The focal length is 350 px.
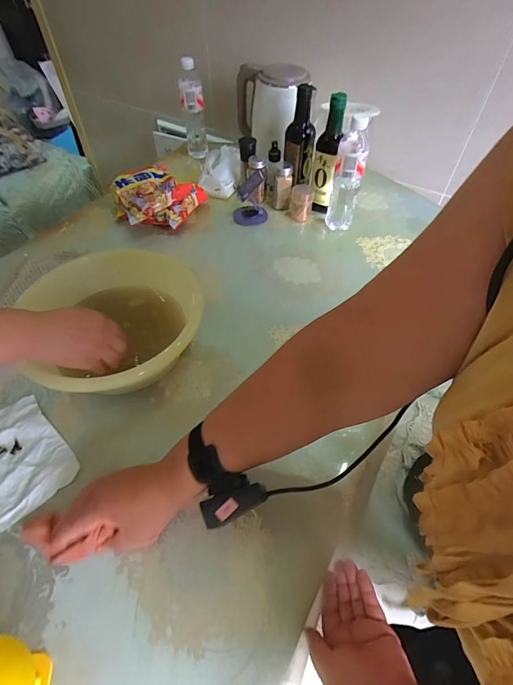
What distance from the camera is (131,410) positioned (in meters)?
0.557

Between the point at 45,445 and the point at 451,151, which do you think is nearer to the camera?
the point at 45,445

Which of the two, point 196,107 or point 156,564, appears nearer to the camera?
point 156,564

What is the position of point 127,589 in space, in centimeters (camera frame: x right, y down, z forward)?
(-15.0, 28.9, 41.0)

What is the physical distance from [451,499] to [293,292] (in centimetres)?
55.0

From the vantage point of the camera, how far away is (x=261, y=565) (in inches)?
16.92

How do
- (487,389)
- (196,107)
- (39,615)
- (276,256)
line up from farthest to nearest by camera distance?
1. (196,107)
2. (276,256)
3. (39,615)
4. (487,389)

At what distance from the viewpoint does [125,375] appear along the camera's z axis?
0.478m

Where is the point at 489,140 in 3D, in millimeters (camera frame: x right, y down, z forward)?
(611, -530, 919)

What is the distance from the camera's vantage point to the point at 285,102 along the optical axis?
895 mm

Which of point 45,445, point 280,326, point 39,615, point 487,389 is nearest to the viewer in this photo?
point 487,389

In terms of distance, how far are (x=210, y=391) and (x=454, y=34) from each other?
3.453 ft

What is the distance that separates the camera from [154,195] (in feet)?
2.652

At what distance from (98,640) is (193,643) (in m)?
0.104

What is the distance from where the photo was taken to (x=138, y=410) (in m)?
0.558

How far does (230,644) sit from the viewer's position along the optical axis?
15.00 inches

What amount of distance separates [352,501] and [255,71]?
1028mm

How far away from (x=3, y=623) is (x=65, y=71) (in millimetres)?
2241

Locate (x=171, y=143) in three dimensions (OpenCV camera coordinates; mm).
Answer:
(-351, -822, 1449)

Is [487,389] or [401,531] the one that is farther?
[401,531]

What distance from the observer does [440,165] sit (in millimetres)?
1109

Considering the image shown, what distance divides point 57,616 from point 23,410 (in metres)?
0.289

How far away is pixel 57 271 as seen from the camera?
1.972ft
